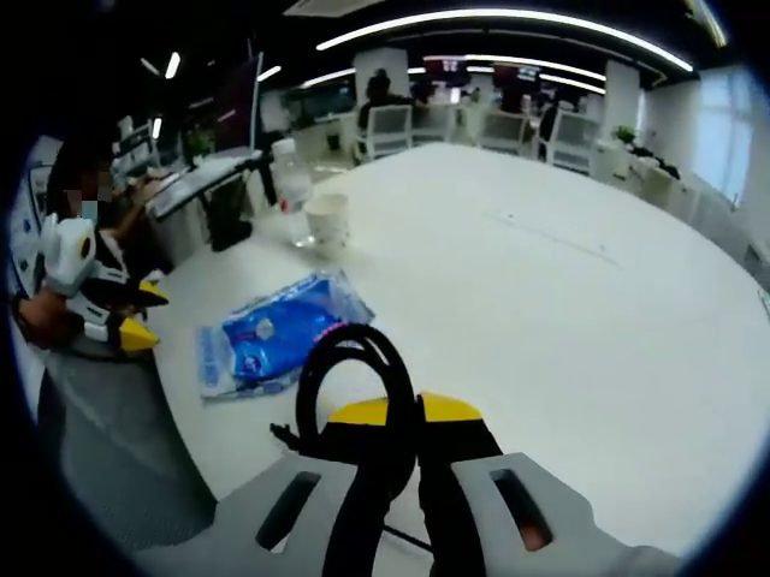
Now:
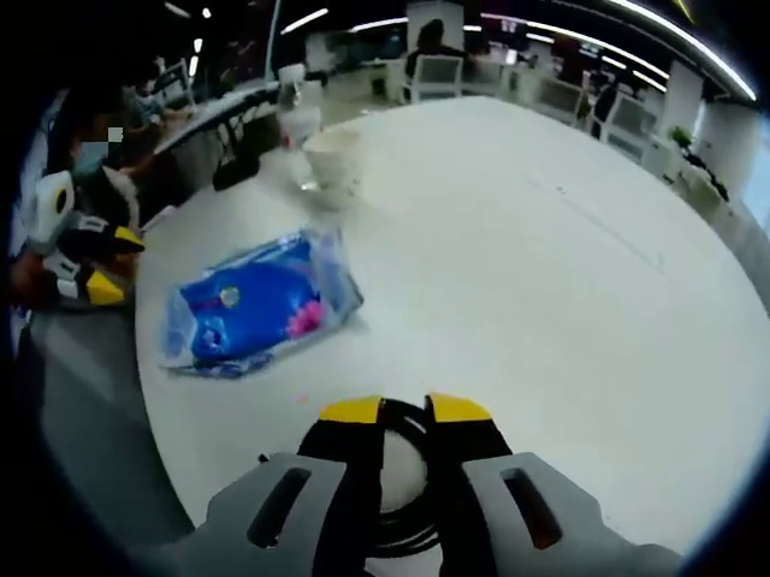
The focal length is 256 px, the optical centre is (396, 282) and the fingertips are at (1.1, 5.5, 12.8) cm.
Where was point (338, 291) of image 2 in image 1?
[354, 315]
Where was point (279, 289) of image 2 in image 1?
[305, 319]
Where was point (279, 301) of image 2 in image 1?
[307, 328]
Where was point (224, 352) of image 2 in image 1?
[263, 374]
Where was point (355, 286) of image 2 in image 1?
[368, 309]
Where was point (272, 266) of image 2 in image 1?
[299, 301]
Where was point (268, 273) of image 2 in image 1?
[296, 307]
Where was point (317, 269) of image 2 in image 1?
[334, 301]
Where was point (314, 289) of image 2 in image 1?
[334, 315]
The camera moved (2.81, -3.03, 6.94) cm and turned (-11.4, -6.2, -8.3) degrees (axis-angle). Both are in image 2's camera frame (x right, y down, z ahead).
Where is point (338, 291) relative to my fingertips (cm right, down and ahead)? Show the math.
Match in image 1: (354, 315)
Lens distortion: small
With the camera's turn undone = (354, 315) rotated by (11.4, 6.2, 8.3) degrees = (382, 260)
Disparity in x = 382 - 338 = 44 px
Pixels from centre = 382 - 396 = -14 px
Depth = (focal length × move right - pixels from centre × move ahead) / disparity = (256 × 2.81 - (-14) × 6.94) / 44 = (719.36 - (-97.16)) / 44 = 816.52 / 44 = 18.6 cm
Right of the camera = (x - centre x) × depth / focal length = (338 - 396) × 18.6 / 256 = -4.2 cm
Down from the camera = (y - centre y) × depth / focal length = (291 - 282) × 18.6 / 256 = 0.7 cm
Offset = (right, down, depth) - fingertips = (-4.2, 0.7, 18.6) - (1.1, 5.5, 12.8) = (-5.3, -4.8, 5.8) cm
Between the fingers? no
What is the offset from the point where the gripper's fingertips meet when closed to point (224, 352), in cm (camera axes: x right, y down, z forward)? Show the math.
Match in image 1: (263, 374)
Lens distortion: too large to triangulate
Depth ≈ 16.4 cm
Right of the camera ≈ -13.7 cm
Down from the camera ≈ 5.6 cm
Offset = (right, down, depth) - fingertips = (-13.7, 5.6, 16.4) - (1.1, 5.5, 12.8) = (-14.8, 0.1, 3.6) cm
Between the fingers? no
